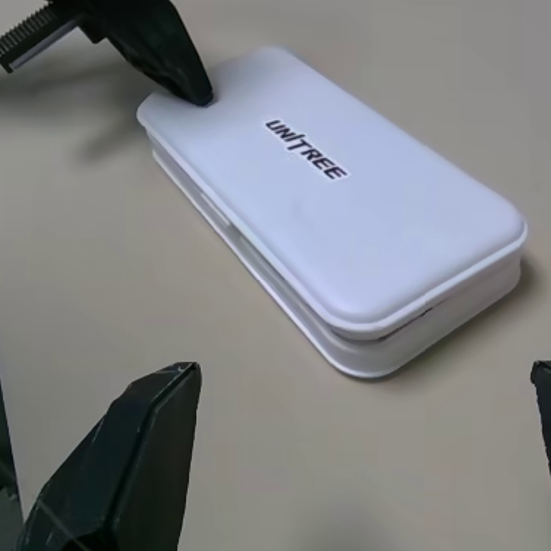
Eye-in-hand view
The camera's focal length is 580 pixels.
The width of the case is 8.8 cm.
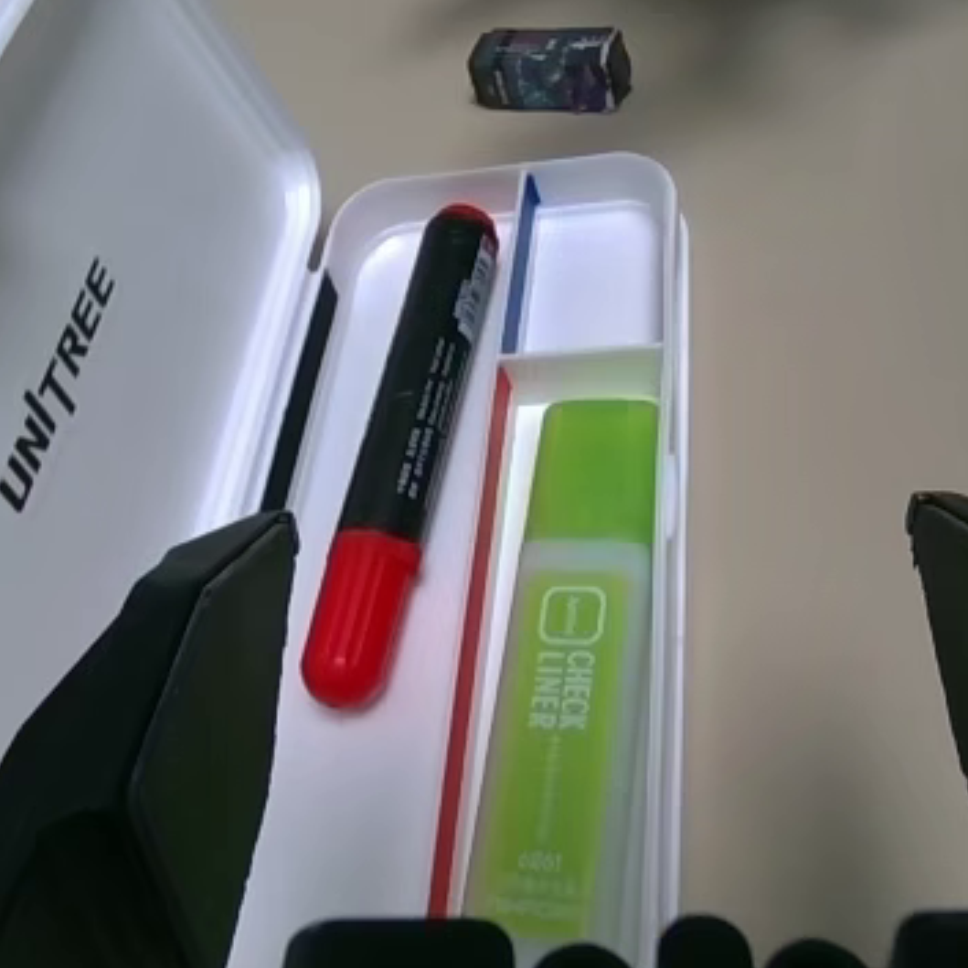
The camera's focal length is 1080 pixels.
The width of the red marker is 1.7 cm.
